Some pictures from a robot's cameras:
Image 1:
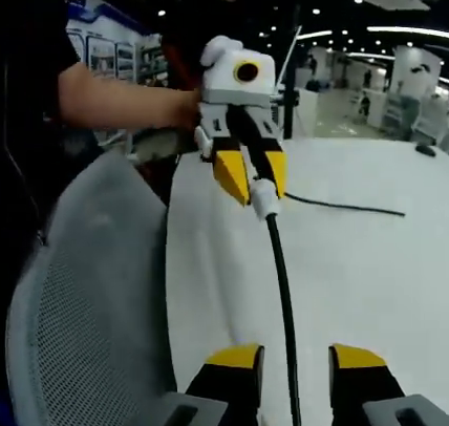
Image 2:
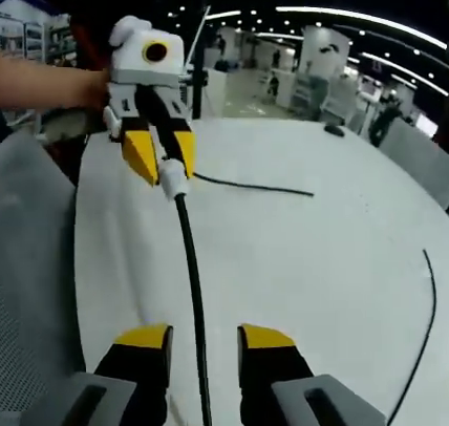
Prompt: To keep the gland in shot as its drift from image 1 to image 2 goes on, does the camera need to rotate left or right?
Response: left

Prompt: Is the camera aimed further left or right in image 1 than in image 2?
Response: left

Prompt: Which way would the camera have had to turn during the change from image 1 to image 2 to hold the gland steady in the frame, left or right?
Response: left

